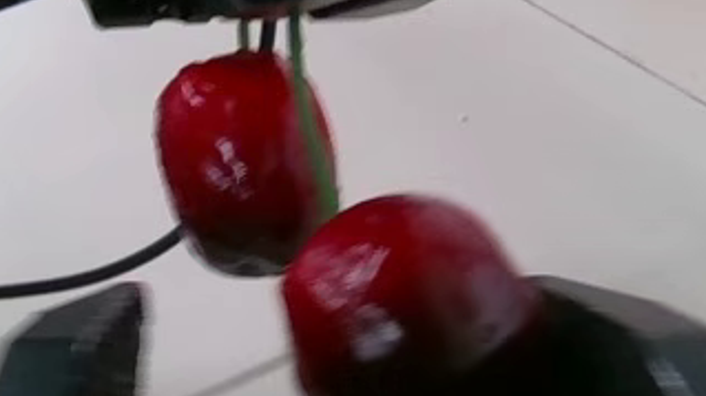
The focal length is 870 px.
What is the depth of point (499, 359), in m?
0.087
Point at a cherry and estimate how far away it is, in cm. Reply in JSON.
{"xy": [419, 330], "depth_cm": 8.5}
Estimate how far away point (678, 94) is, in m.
0.417
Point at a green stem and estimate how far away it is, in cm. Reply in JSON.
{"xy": [319, 160], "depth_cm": 10.1}
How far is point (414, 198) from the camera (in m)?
0.099
